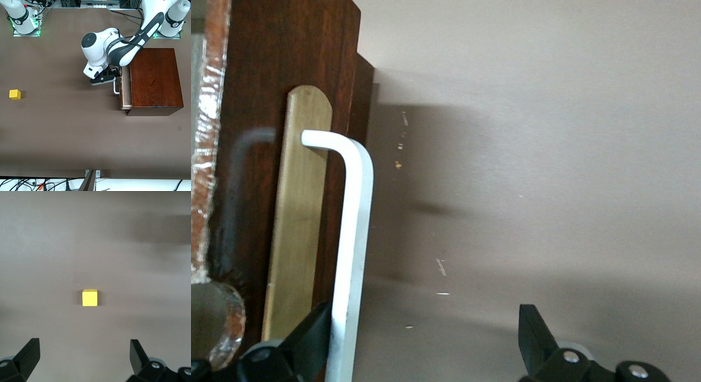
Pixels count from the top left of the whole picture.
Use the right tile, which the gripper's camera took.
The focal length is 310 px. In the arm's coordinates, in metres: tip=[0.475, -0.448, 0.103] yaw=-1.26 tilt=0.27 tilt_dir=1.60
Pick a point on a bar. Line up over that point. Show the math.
Bar: at (354, 239)
Going straight down, the gripper lands at: (469, 262)
Gap right in the picture ≈ -0.023 m
Gap up in the picture ≈ 0.043 m
Picture right, in the arm's axes = (cos(yaw), sin(yaw)) = (cos(-1.26), sin(-1.26)) = (0.306, -0.952)
Picture up, in the arm's axes = (-sin(yaw), cos(yaw)) = (0.952, 0.306)
Move = gap right × picture right + gap up × picture up = -0.023 × (0.306, -0.952) + 0.043 × (0.952, 0.306) = (0.034, 0.035) m
Target = tip + move = (0.475, -0.448) + (0.034, 0.035) = (0.509, -0.413) m
Length of the move = √(0.034² + 0.035²) = 0.049 m
Already lined up (within 0.02 m)? 0.049 ≥ 0.02, so no
